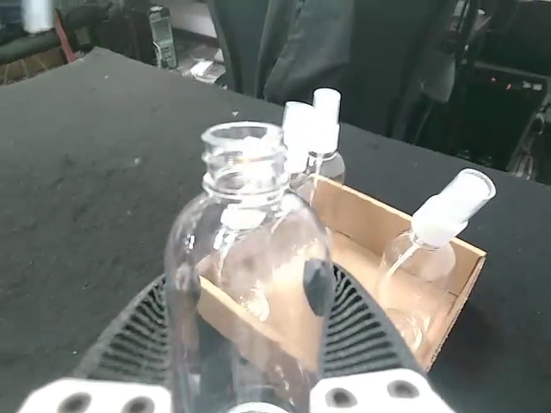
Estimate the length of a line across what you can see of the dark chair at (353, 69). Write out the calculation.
Physical size ≈ 39.7 cm
Edges: (226, 69), (425, 69)
Size in pixels = 425 - 226 = 199 px
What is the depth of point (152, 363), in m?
0.091
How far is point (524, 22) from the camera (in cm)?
137.7
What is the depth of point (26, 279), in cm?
31.1
